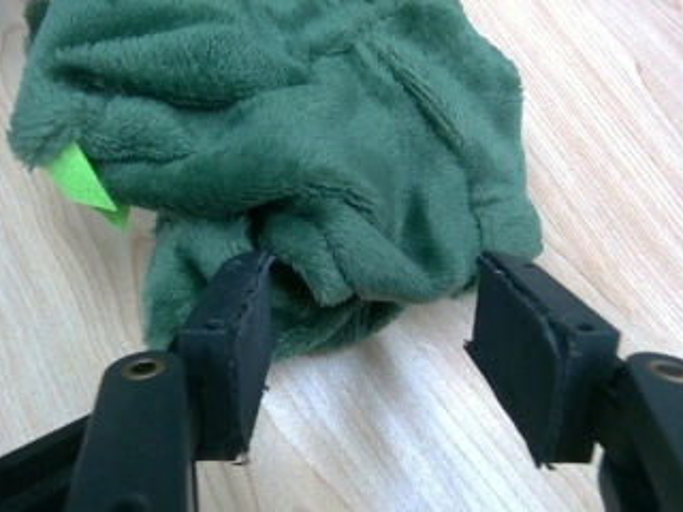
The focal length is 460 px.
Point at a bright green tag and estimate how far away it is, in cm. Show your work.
Location: (80, 182)
Endpoints: (57, 154), (118, 229)
Apparent span = sqrt((118 - 57)**2 + (229 - 154)**2) = 97 px
Physical span ~ 2.1 cm
Depth = focal length * physical span / apparent span = 460 * 2.1 / 97 = 10.0 cm
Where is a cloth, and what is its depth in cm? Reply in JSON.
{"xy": [310, 137], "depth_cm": 10.2}
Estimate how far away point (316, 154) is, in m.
0.100
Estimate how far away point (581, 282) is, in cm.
16.8
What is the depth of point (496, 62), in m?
0.138
